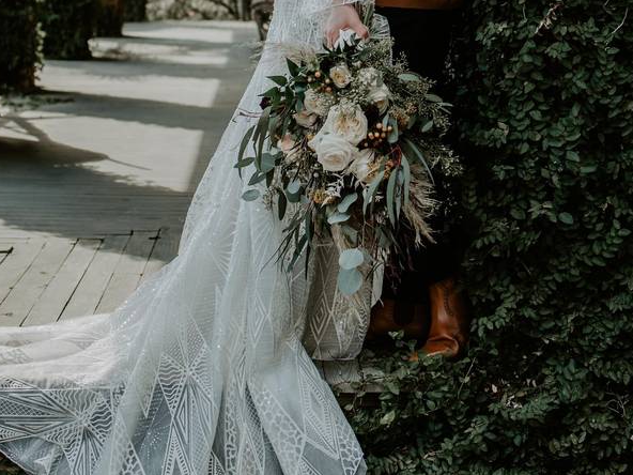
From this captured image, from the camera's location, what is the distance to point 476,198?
2.60m

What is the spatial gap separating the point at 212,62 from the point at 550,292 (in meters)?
9.60

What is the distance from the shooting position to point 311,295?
279cm

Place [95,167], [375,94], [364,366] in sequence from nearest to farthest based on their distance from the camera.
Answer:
[375,94] < [364,366] < [95,167]

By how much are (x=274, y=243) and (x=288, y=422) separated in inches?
18.2

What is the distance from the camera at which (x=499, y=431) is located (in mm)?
2619

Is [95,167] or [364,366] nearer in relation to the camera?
[364,366]

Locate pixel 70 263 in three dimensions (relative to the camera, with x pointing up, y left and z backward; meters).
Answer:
(-0.10, 0.95, -3.83)

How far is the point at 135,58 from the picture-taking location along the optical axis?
12161mm

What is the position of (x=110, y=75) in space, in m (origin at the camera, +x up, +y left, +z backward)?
(1.71, 2.17, -10.49)

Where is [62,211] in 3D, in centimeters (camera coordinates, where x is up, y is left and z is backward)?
(12, 121, -473)

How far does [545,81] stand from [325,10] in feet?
1.94

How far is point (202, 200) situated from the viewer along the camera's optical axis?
2.86 meters

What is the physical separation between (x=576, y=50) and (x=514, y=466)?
3.48 ft

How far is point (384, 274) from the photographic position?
2835 millimetres

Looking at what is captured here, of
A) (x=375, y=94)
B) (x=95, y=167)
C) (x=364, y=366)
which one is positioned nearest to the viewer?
(x=375, y=94)

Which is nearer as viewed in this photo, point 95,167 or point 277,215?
point 277,215

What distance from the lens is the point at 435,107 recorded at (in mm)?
2464

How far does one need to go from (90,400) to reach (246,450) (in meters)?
0.46

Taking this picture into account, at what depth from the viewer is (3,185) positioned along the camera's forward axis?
5258 mm

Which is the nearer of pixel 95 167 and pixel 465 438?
pixel 465 438

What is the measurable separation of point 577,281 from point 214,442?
1003 millimetres

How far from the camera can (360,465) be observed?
2571 millimetres
